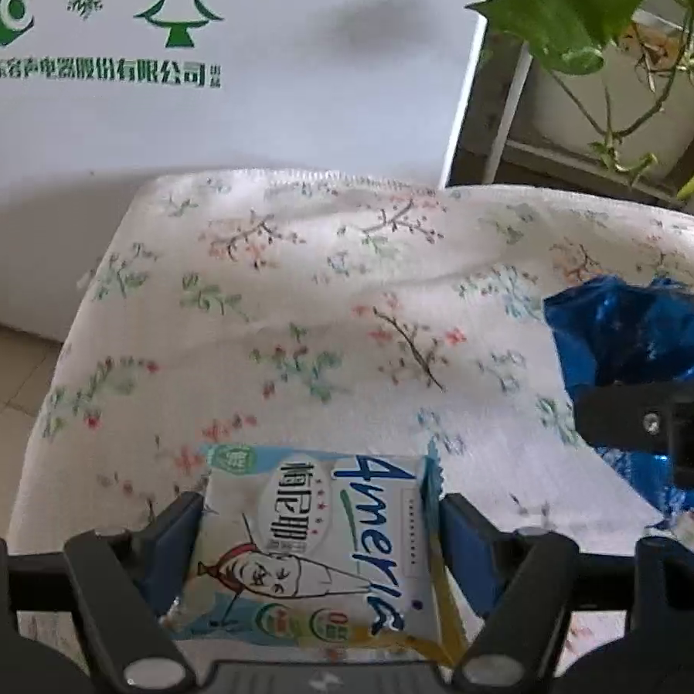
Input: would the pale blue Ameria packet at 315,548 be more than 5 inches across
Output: no
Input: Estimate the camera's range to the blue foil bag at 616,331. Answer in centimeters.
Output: 15
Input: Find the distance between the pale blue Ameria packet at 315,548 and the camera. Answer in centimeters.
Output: 13
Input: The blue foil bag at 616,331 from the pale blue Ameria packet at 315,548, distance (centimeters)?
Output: 10
